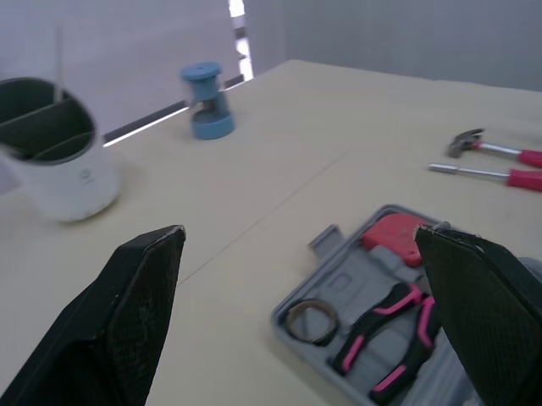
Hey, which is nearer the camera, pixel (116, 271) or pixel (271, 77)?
pixel (116, 271)
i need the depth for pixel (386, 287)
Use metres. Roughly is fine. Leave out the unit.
0.29
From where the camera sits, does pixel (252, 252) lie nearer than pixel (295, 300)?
No.
